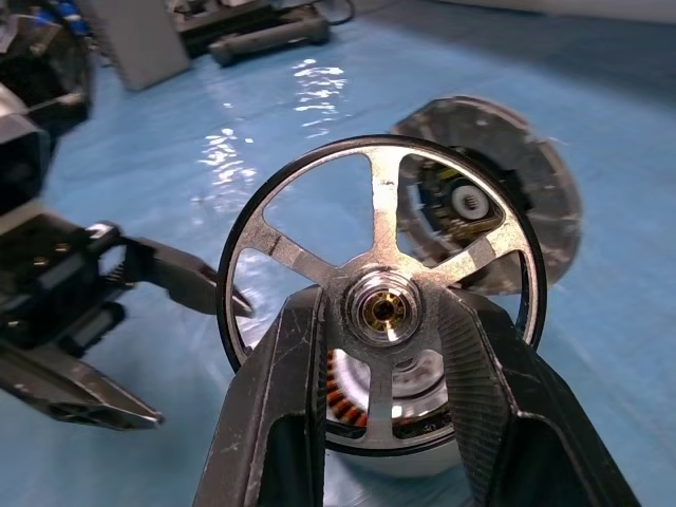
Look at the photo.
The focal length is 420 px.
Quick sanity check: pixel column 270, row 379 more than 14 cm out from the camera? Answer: No
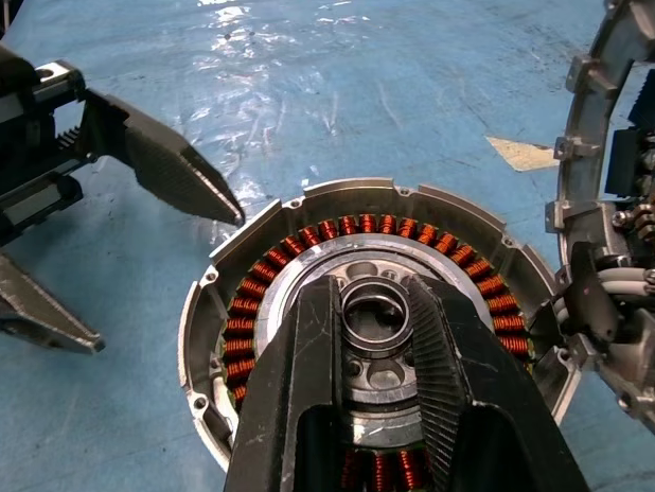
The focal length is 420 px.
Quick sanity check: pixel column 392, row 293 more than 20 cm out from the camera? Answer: No
